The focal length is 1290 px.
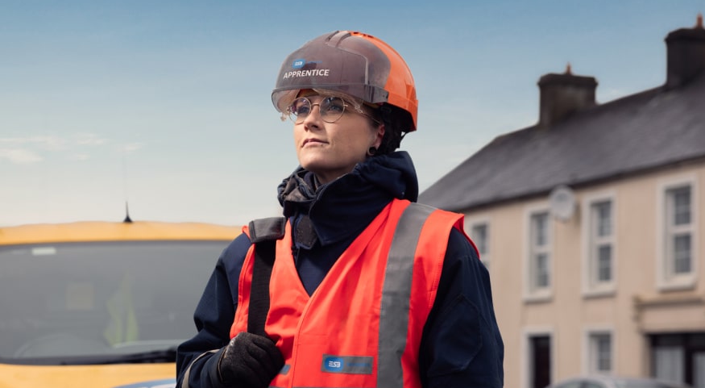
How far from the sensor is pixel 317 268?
9.98ft

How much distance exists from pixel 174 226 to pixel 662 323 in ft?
77.2

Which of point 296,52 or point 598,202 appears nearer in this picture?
point 296,52

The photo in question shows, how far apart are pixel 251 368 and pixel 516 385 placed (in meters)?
31.8

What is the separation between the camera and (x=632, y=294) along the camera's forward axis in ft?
96.1

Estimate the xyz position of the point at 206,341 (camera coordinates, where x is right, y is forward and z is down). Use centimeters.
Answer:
(-36, 322, 37)

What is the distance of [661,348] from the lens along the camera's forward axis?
28.9 metres

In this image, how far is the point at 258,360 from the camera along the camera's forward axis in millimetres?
2955

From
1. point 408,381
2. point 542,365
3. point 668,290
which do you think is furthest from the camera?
point 542,365

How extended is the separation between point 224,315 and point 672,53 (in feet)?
103

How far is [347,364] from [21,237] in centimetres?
340

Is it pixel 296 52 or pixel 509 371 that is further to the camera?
pixel 509 371

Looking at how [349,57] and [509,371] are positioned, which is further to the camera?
[509,371]

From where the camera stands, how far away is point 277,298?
301 centimetres

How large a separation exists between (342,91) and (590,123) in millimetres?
33053

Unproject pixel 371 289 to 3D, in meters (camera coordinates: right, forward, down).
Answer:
(0.04, 2.91, 0.22)

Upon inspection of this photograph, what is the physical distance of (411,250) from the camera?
2.93 meters

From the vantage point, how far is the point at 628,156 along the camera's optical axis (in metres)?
30.4

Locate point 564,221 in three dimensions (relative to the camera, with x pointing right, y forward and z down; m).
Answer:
(5.18, 31.64, 0.67)

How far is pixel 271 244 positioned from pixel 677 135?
2758cm

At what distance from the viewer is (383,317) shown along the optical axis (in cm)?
288

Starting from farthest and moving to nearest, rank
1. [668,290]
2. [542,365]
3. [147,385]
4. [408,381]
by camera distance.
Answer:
[542,365] > [668,290] > [147,385] > [408,381]

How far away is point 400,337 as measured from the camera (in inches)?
113
